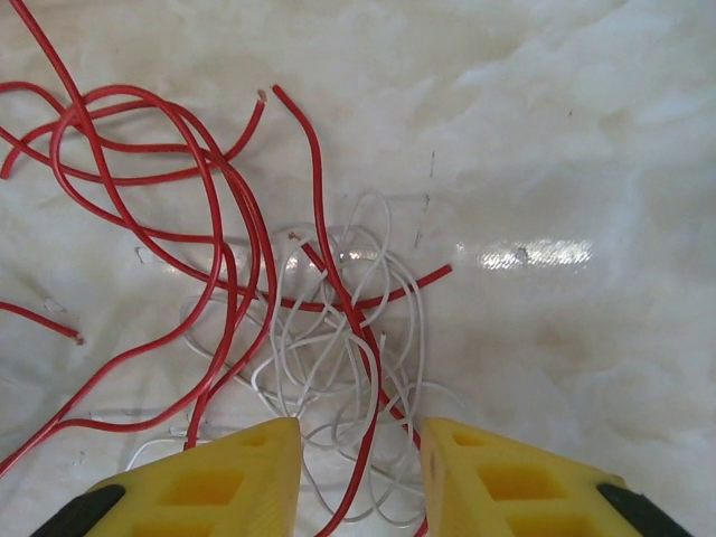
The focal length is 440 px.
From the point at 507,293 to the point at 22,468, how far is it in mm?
229

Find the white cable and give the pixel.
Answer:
(337, 370)

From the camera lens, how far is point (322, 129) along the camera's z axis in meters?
0.174

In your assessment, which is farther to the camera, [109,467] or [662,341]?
[109,467]

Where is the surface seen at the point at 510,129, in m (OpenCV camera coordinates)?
(0.057, -0.054, 0.165)

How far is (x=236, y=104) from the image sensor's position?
0.585 feet

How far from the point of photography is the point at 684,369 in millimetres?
162

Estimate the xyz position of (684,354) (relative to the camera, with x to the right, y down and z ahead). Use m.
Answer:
(0.121, 0.030, 0.162)

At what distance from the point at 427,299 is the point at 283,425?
0.099m

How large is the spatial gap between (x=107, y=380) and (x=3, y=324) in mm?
56

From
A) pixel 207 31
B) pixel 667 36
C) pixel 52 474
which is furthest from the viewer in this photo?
pixel 52 474

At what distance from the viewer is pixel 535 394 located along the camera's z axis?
169 millimetres

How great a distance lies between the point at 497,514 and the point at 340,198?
5.31 inches

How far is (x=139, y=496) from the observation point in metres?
0.061

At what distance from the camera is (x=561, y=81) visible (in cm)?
16.2

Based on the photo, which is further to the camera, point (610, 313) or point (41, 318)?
point (41, 318)

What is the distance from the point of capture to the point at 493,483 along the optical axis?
0.072m

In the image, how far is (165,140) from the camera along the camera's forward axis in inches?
7.21
